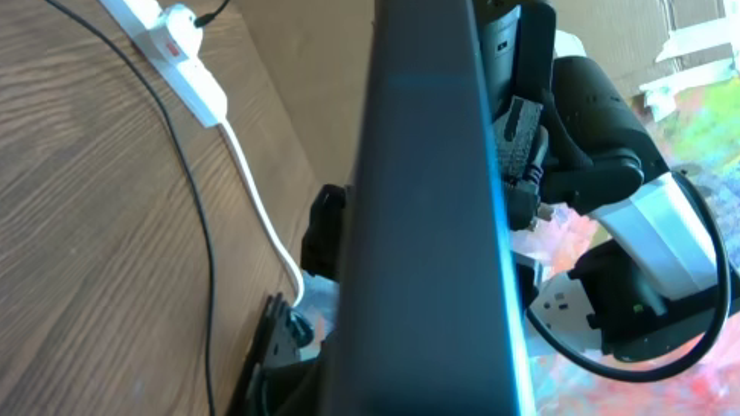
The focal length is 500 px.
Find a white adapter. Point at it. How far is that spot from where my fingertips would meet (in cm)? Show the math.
Where the fingertips would meet: pixel (384, 317), depth ≈ 9.5 cm
White adapter: pixel (163, 32), depth ≈ 52.6 cm
Ahead = object depth - fingertip depth = 52.6 - 9.5 = 43.1 cm
Right of the fingertips ≈ -24.0 cm
Down from the fingertips ≈ -15.1 cm
Total distance = sqrt(ahead^2 + right^2 + down^2) = sqrt(43.1^2 + (-24.0)^2 + (-15.1)^2) = 51.6 cm
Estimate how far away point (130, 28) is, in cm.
52.7
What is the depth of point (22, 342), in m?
0.31
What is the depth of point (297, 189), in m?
0.89
